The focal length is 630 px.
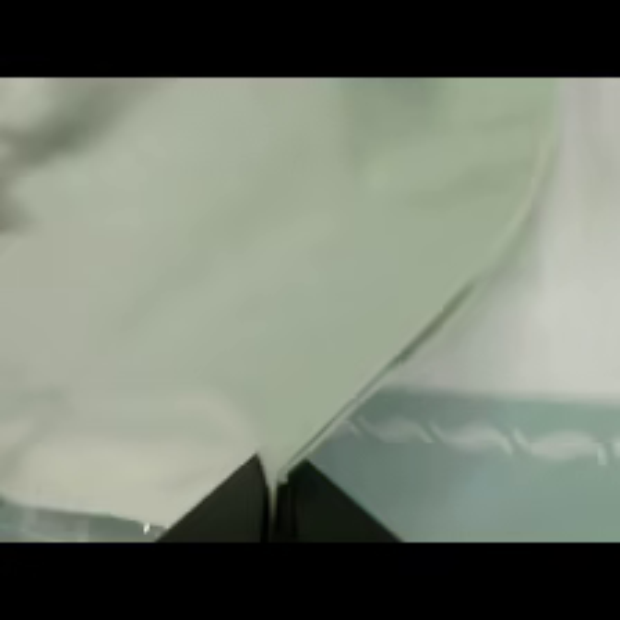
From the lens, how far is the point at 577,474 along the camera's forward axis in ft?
0.864

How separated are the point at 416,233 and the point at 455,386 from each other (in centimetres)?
7.4

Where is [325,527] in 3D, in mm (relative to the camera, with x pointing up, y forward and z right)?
(-40, 138, 12)

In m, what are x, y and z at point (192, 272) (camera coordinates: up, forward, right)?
(0.032, 0.283, -0.034)

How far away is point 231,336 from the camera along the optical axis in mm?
280

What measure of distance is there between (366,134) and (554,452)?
5.98 inches

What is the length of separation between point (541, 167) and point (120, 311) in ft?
0.611

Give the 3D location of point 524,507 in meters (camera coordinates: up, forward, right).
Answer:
(-0.072, 0.281, 0.113)

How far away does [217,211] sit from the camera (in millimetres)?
274

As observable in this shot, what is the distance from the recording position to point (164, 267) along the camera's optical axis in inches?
11.30

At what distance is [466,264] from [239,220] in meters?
0.095

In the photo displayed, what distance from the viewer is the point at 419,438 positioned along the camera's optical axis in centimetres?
30.1

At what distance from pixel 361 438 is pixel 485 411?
6.6 cm

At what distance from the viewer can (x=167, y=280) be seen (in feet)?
0.942

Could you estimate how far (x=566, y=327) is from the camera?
0.245 metres

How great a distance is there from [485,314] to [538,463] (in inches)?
2.72

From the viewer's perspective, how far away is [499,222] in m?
0.241

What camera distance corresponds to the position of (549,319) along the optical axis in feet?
0.811
